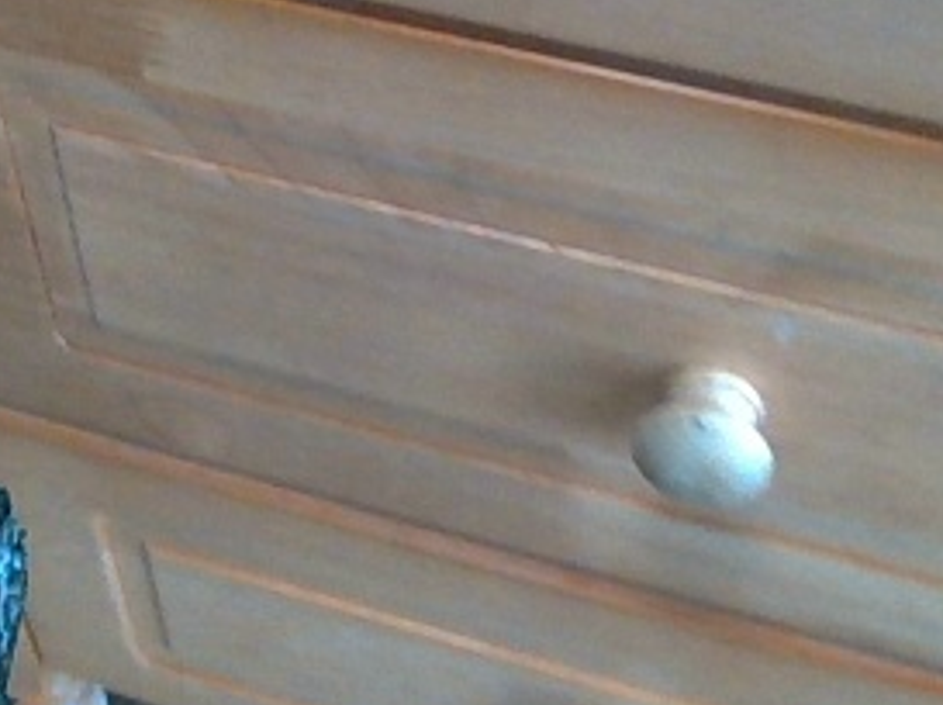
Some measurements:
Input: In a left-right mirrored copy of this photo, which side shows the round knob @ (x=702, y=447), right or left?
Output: Left
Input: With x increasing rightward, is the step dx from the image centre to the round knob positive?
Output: Yes
